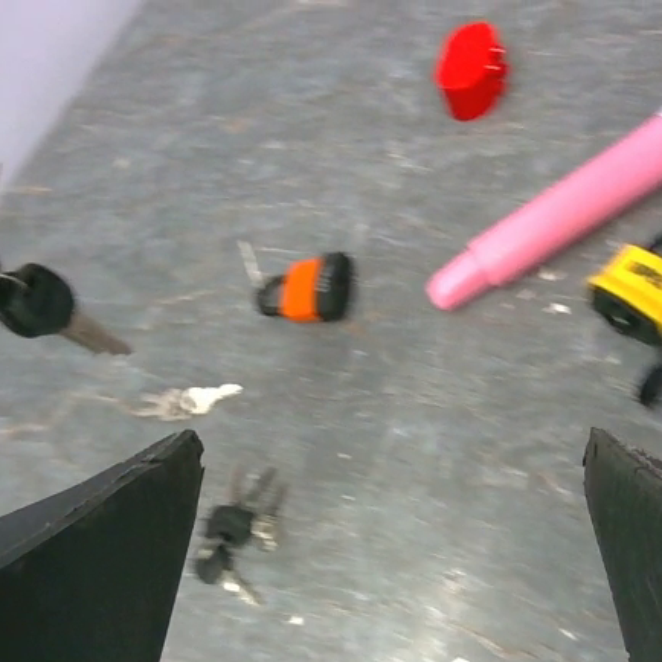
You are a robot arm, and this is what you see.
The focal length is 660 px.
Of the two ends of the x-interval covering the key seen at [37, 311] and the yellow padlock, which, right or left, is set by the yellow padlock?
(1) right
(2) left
(1) right
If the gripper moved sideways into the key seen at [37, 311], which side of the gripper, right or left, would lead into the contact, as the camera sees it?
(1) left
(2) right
(1) left
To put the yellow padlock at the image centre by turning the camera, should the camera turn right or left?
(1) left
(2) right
(2) right
